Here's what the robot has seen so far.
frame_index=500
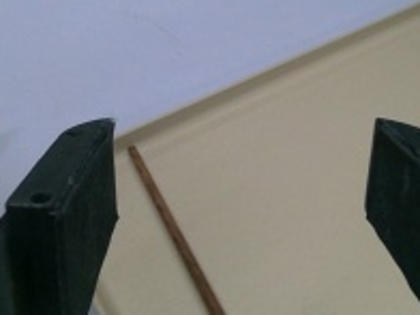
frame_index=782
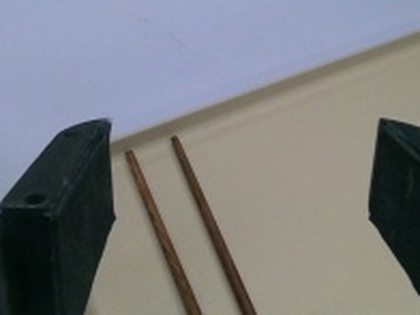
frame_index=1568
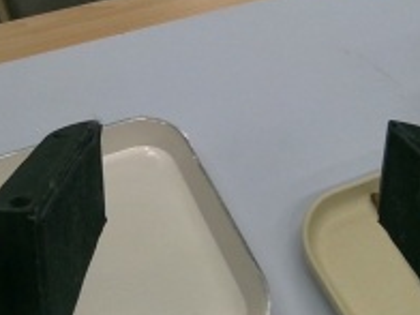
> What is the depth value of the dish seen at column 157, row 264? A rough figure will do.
Approx. 234 mm.
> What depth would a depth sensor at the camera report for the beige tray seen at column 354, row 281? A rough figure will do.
Approx. 225 mm.
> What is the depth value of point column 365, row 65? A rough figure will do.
Approx. 341 mm.
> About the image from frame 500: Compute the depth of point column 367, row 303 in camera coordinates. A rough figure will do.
Approx. 218 mm.
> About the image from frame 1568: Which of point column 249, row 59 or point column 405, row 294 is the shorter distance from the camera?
Point column 405, row 294.
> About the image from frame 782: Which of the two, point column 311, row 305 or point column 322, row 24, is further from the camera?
Point column 322, row 24.
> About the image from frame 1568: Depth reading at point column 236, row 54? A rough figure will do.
Approx. 350 mm.
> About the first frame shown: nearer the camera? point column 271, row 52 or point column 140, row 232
Point column 140, row 232.
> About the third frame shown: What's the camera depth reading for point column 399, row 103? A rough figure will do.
Approx. 314 mm.
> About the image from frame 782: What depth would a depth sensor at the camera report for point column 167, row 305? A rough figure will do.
Approx. 208 mm.
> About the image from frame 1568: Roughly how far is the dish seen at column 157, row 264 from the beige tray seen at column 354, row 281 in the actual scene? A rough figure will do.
Approx. 95 mm.
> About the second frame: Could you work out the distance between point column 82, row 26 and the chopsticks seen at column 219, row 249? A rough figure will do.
Approx. 209 mm.
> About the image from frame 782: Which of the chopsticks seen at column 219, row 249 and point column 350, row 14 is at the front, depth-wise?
The chopsticks seen at column 219, row 249.
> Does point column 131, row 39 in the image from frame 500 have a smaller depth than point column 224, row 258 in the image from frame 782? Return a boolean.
False
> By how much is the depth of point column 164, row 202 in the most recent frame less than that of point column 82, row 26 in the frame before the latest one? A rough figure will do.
82 mm.
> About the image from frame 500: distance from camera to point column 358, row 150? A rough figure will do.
Approx. 275 mm.
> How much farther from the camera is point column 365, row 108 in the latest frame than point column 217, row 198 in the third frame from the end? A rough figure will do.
62 mm.
